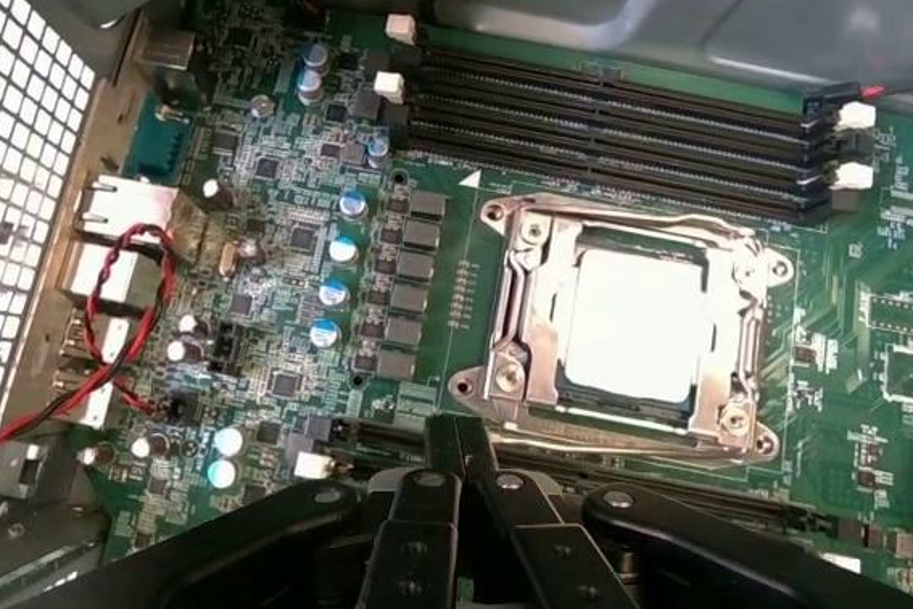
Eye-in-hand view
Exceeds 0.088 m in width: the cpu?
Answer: no
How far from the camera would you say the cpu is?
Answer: 0.192 m
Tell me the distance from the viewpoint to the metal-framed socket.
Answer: 0.193 m
